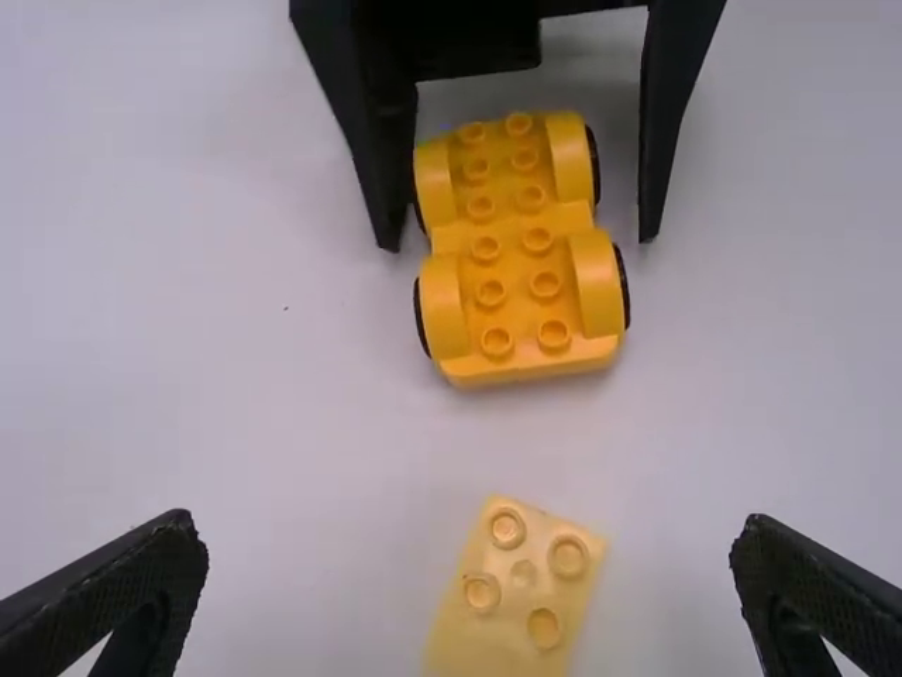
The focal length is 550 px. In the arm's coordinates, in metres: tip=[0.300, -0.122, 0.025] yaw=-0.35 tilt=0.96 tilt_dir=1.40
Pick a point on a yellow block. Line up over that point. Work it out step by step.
Yellow block: at (512, 612)
Spot straight below the gripper: (510, 567)
Offset right in the picture ≈ 0.000 m
Offset up in the picture ≈ -0.009 m
Picture right, in the arm's axes = (cos(yaw), sin(yaw)) = (cos(-0.35), sin(-0.35)) = (0.939, -0.343)
Picture up, in the arm's axes = (-sin(yaw), cos(yaw)) = (0.343, 0.939)
Move = offset right × picture right + offset up × picture up = 0.000 × (0.939, -0.343) + (-0.009) × (0.343, 0.939) = (-0.003, -0.008) m
New position = tip + move = (0.300, -0.122) + (-0.003, -0.008) = (0.297, -0.130) m
Distance to move = √((-0.003)² + (-0.008)²) = 0.009 m
Already lined up (within 0.02 m)? 0.009 < 0.02, so yes
